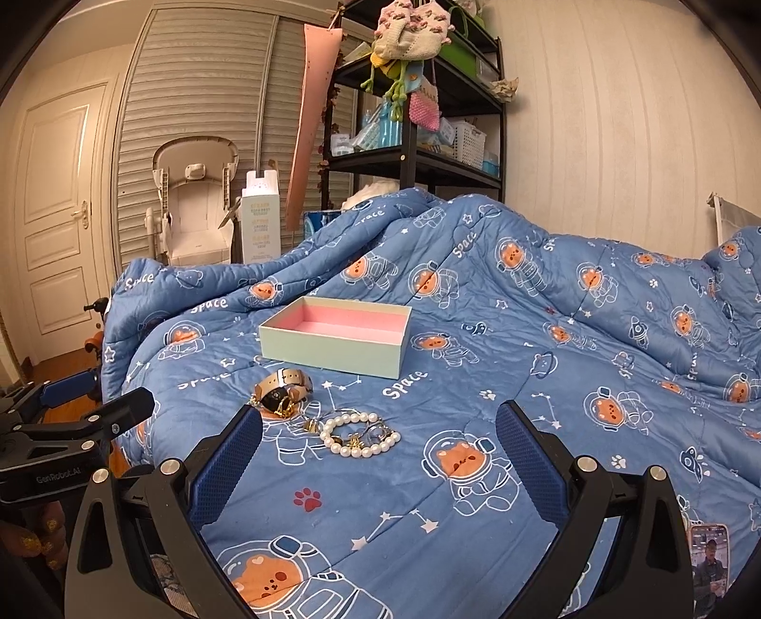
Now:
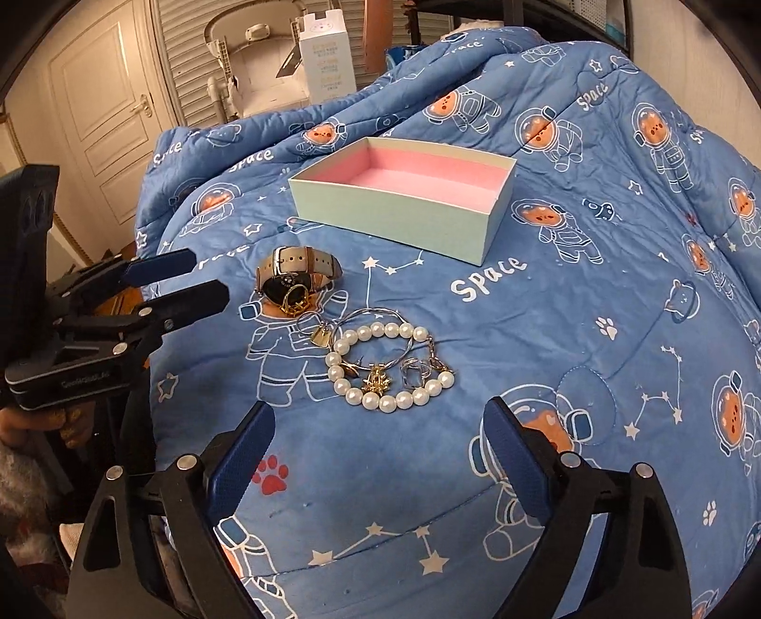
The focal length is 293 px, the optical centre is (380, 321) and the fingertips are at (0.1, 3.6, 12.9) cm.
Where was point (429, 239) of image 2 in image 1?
[362, 366]
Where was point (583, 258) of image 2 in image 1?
[465, 362]
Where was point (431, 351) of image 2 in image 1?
[382, 425]
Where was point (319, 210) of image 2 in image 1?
[280, 351]
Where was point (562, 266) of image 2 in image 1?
[451, 370]
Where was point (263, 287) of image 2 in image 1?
[263, 398]
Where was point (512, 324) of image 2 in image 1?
[425, 405]
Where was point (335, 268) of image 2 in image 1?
[311, 385]
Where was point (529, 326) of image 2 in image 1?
[436, 404]
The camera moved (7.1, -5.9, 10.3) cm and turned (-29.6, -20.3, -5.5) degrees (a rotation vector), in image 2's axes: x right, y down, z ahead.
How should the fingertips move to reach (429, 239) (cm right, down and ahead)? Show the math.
Same point in image 1: (362, 366)
Lens distortion: small
Corrected for the turn = (362, 366) rotated by (29.6, 20.3, 5.5) degrees = (476, 210)
Shift in x = 476 - 429 = 47 px
Pixels from centre = 476 - 380 = 96 px
Depth = (focal length × move right - pixels from centre × move ahead) / shift = (293 × 7.1 - 96 × 10.3) / 47 = (2080.3 - 988.8) / 47 = 1091.5 / 47 = 23.2 cm
Right of the camera ≈ 4.0 cm
Down from the camera ≈ -6.7 cm
From the fingertips = (right, down, depth) - fingertips = (4.0, -6.7, 23.2) - (0.1, 3.6, 12.9) = (3.9, -10.3, 10.3) cm
If I closed now, would that point be between the fingertips? no
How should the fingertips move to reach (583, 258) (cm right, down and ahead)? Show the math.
Same point in image 1: (465, 362)
Lens distortion: too large to triangulate
Depth ≈ 21.9 cm
Right of the camera ≈ 18.9 cm
Down from the camera ≈ -5.8 cm
From the fingertips = (right, down, depth) - fingertips = (18.9, -5.8, 21.9) - (0.1, 3.6, 12.9) = (18.8, -9.4, 9.0) cm
If I closed now, would that point be between the fingertips? no
